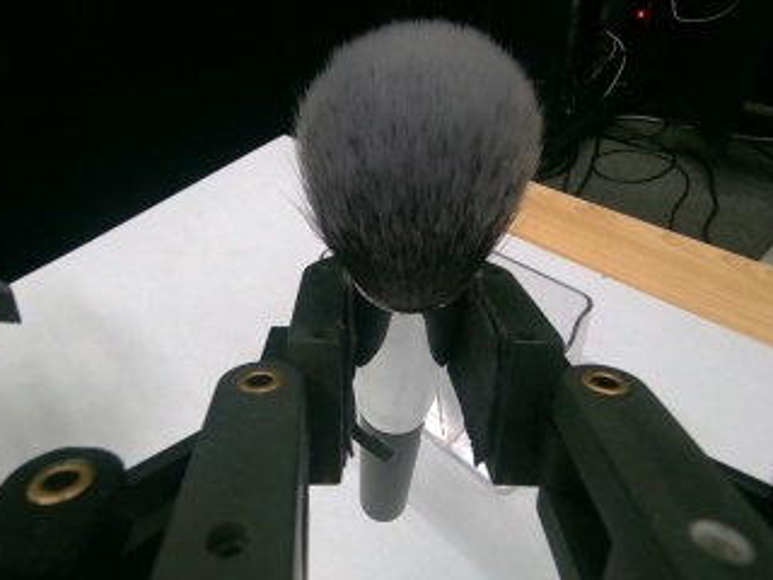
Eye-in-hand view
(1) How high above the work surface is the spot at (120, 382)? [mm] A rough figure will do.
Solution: roughly 0mm
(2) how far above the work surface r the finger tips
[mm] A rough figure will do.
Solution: roughly 193mm
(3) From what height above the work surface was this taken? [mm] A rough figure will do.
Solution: roughly 275mm
